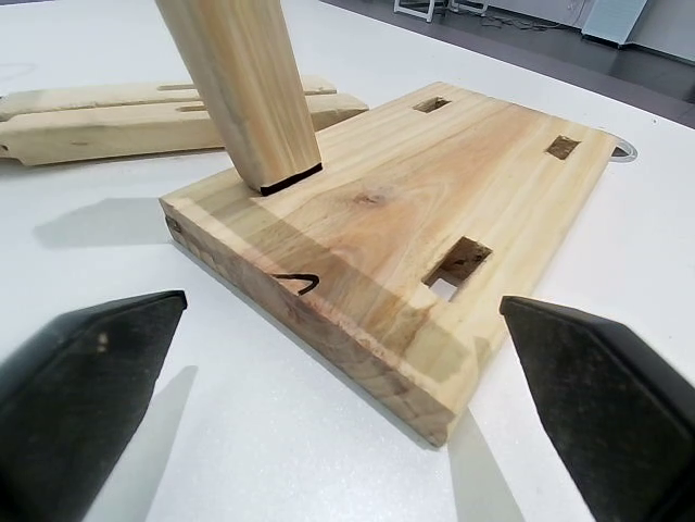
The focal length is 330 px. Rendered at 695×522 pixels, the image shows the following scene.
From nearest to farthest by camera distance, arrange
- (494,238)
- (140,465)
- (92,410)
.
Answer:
1. (92,410)
2. (140,465)
3. (494,238)

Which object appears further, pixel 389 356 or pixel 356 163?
pixel 356 163

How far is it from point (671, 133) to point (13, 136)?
51.3cm

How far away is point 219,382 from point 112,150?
160mm

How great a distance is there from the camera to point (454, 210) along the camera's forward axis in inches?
5.90

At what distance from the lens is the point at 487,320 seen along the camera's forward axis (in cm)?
11.0

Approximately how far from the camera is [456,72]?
375 millimetres

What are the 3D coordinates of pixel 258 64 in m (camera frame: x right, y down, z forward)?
(-0.030, -0.074, 0.113)

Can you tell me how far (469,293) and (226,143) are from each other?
4.27 inches

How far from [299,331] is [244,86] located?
88 mm

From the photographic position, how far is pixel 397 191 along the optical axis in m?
0.156

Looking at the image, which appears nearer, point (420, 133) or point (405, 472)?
point (405, 472)

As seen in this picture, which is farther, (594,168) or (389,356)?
(594,168)

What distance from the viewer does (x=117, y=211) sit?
6.61 inches

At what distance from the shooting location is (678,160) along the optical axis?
268 mm

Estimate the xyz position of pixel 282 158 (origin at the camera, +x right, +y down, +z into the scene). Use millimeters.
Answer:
(-26, -51, 138)

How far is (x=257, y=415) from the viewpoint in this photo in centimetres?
10.8

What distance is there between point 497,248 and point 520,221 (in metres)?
0.025

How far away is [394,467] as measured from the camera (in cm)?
10.2

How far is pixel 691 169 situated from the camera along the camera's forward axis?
0.259 m

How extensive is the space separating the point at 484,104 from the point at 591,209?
0.106 meters

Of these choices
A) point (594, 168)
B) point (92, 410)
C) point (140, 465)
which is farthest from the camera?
point (594, 168)

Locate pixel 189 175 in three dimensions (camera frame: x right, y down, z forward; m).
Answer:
(-0.091, -0.061, 0.192)
